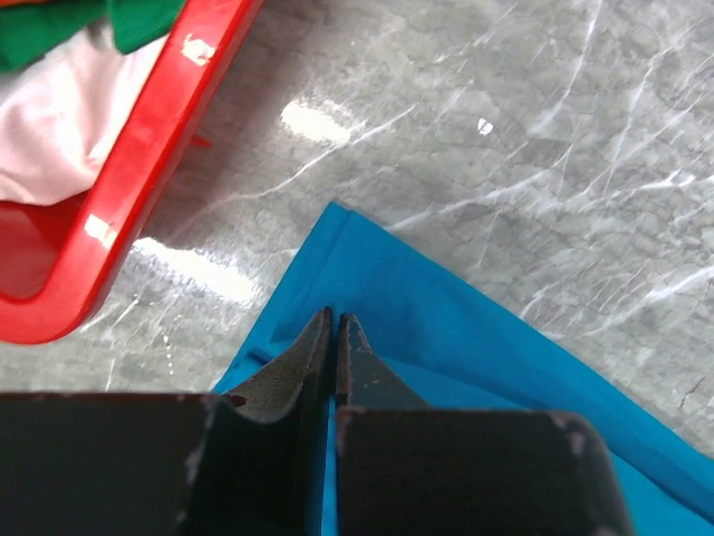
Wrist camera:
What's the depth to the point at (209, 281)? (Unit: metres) 0.204 metres
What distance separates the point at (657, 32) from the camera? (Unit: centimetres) 19.3 centimetres
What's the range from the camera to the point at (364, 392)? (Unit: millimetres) 82 millimetres
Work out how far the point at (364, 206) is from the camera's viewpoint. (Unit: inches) 7.9 inches
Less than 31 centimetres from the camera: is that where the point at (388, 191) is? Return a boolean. true
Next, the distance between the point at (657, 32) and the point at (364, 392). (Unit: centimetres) 21.6 centimetres
